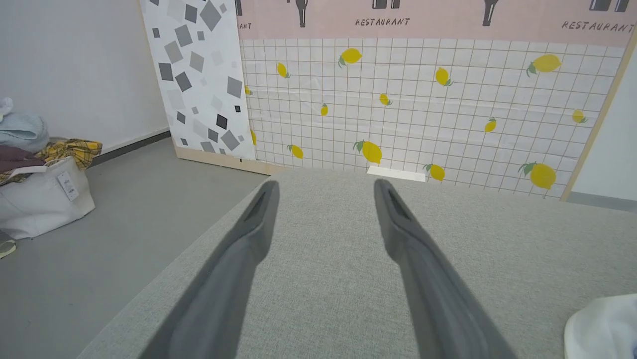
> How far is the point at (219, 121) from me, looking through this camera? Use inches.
47.1 inches
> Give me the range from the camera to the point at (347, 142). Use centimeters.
101.1 centimeters
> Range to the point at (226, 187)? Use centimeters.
116.5 centimeters
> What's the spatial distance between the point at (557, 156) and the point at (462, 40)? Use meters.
0.500 meters
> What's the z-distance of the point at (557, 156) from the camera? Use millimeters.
770 millimeters
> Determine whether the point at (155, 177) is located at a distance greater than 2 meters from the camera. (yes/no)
No
